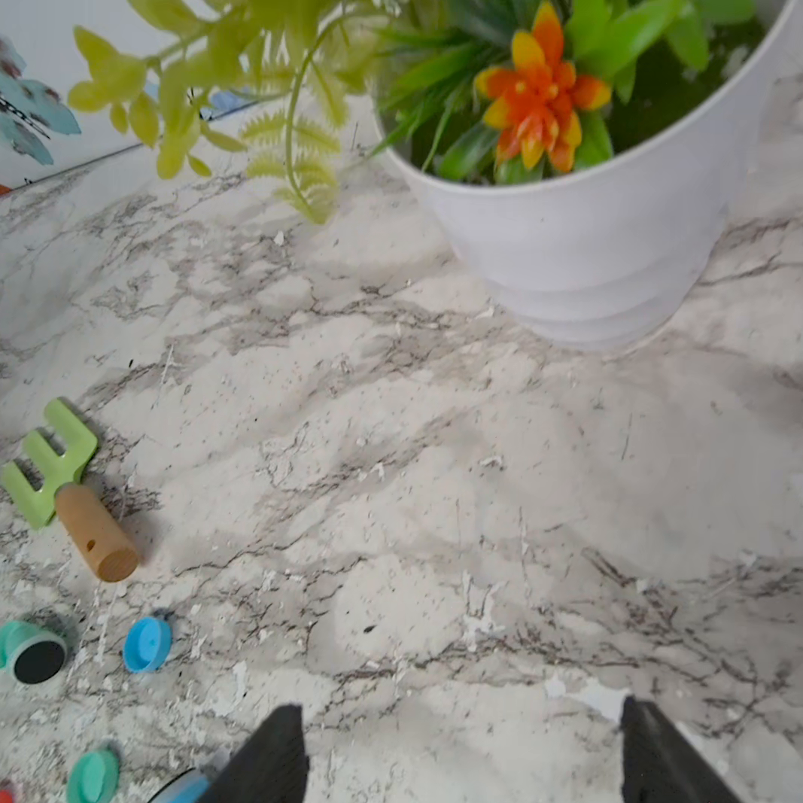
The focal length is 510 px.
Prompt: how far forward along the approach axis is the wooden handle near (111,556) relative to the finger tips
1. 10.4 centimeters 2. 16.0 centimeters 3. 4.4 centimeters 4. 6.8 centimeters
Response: 2. 16.0 centimeters

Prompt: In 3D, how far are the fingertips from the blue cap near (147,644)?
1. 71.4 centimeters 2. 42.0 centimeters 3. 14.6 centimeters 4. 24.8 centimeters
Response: 4. 24.8 centimeters

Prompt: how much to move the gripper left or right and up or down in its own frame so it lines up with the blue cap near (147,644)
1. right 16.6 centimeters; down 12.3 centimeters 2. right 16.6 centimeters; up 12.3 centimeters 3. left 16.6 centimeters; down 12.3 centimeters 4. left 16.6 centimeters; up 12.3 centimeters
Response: 3. left 16.6 centimeters; down 12.3 centimeters

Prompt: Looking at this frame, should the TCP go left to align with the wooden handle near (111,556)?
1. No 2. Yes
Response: 2. Yes

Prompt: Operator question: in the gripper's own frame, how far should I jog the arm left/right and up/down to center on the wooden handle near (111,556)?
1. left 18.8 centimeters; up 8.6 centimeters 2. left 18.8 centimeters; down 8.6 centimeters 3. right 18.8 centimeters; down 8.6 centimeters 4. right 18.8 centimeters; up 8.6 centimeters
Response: 2. left 18.8 centimeters; down 8.6 centimeters

